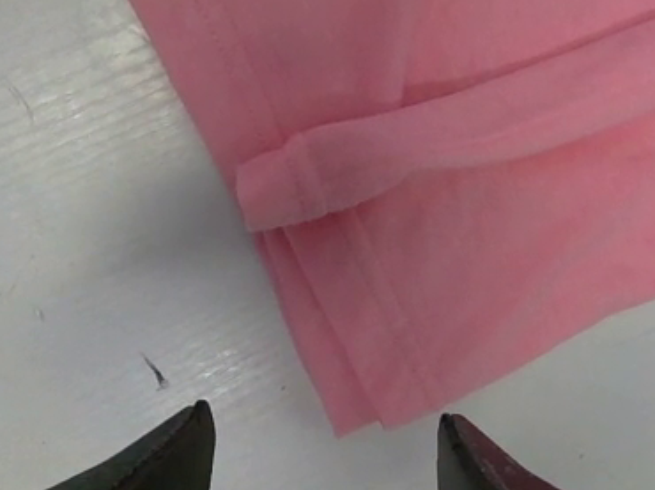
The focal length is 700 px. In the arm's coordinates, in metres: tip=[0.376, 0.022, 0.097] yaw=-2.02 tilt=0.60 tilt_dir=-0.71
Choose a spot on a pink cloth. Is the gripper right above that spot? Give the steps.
Pink cloth: at (489, 131)
Where the gripper would land: (291, 321)
Offset right in the image: about 0.063 m
Offset up in the image: about 0.061 m
Image right, in the arm's axes = (cos(yaw), sin(yaw)) = (cos(-2.02), sin(-2.02)) = (-0.434, -0.901)
Image up, in the arm's axes = (-sin(yaw), cos(yaw)) = (0.901, -0.434)
Move = offset right * image right + offset up * image up = 0.063 * (-0.434, -0.901) + 0.061 * (0.901, -0.434) = (0.028, -0.083) m
Target = tip + move = (0.376, 0.022) + (0.028, -0.083) = (0.404, -0.061) m
Length of the move = sqrt(0.028^2 + (-0.083)^2) = 0.088 m
Lined up (within 0.02 m)? 0.088 >= 0.02, so no
